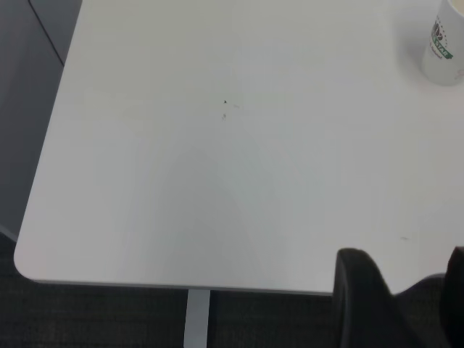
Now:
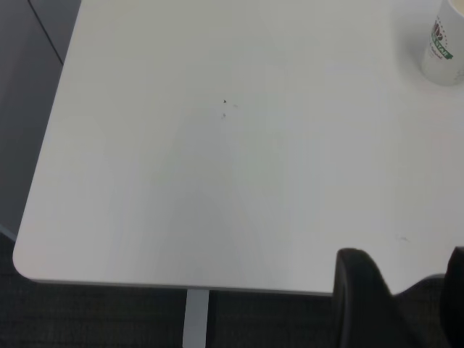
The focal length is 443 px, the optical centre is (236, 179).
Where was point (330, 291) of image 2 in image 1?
[331, 290]
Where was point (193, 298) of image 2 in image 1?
[194, 298]
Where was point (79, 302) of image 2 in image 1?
[80, 303]
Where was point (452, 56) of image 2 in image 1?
[451, 56]
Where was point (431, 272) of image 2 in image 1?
[432, 272]
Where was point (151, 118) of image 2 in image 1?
[151, 119]
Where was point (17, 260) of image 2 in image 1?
[17, 261]
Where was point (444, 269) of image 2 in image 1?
[444, 269]
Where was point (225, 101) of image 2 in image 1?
[225, 102]
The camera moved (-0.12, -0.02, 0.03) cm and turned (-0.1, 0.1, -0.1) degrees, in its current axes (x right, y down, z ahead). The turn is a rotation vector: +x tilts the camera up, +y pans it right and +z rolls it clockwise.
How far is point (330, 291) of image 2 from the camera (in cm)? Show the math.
In image 1: (331, 290)
Lens distortion: small
Without the rotation = (331, 290) rotated by (0.1, -0.1, 0.1) degrees = (330, 289)
Parallax in y = 289 − 291 = -2 px, too small to triangulate
Estimated depth ≈ 45.4 cm
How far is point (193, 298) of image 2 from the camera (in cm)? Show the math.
In image 1: (194, 298)
Lens distortion: small
Without the rotation = (194, 298) rotated by (0.1, -0.1, 0.1) degrees = (193, 297)
Parallax in y = 297 − 298 = -1 px, too small to triangulate
Estimated depth ≈ 126.0 cm
